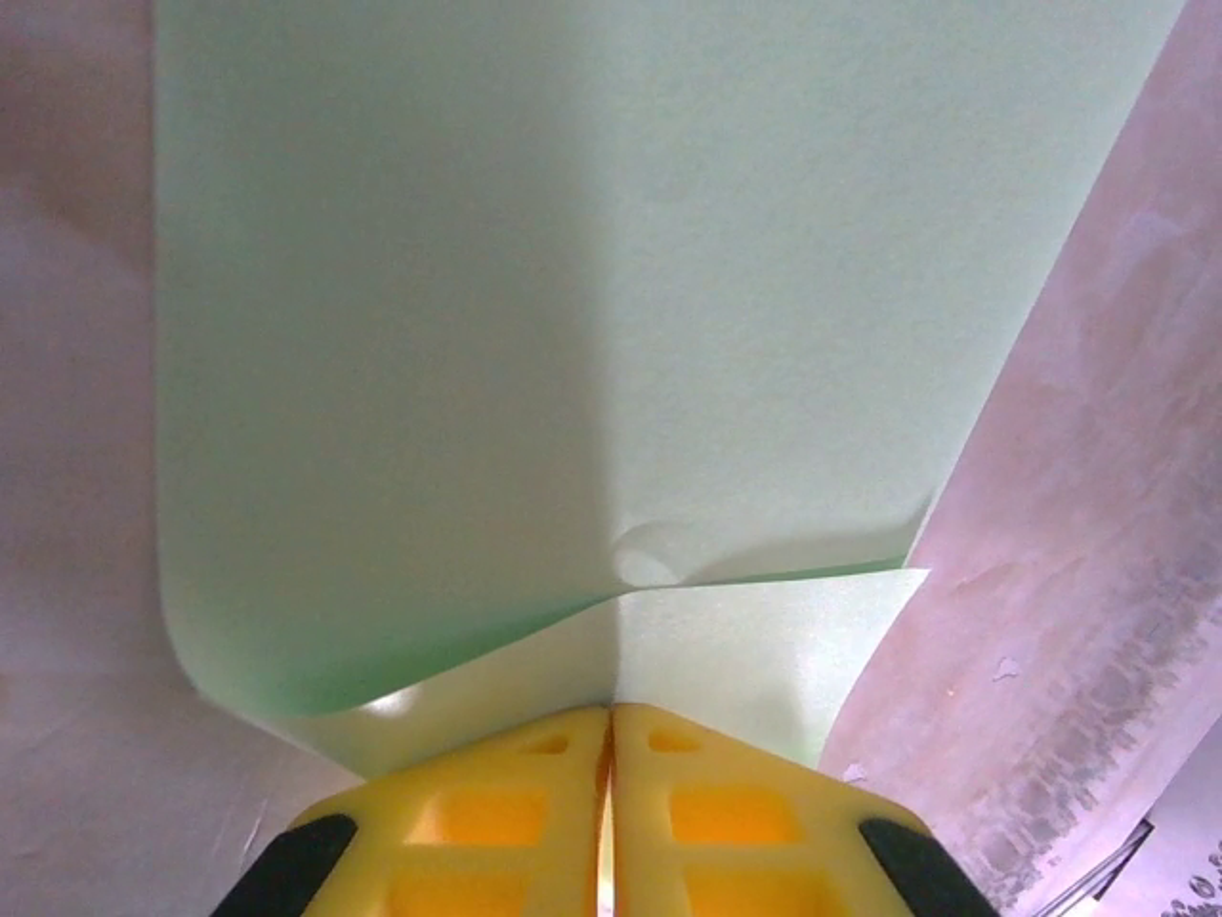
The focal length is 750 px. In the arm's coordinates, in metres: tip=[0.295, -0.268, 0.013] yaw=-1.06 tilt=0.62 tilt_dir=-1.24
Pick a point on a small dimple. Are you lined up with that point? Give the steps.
Small dimple: at (648, 554)
Where the gripper would land if lowered straight down: (603, 737)
Offset right in the image: about 0.006 m
Offset up in the image: about 0.027 m
Image right, in the arm's axes = (cos(yaw), sin(yaw)) = (cos(-1.06), sin(-1.06)) = (0.489, -0.872)
Image up, in the arm's axes = (-sin(yaw), cos(yaw)) = (0.872, 0.489)
Move = offset right * image right + offset up * image up = 0.006 * (0.489, -0.872) + 0.027 * (0.872, 0.489) = (0.026, 0.008) m
New position = tip + move = (0.295, -0.268) + (0.026, 0.008) = (0.321, -0.260) m
Distance to move = sqrt(0.026^2 + 0.008^2) = 0.027 m
Lined up (within 0.02 m)? 0.027 >= 0.02, so no
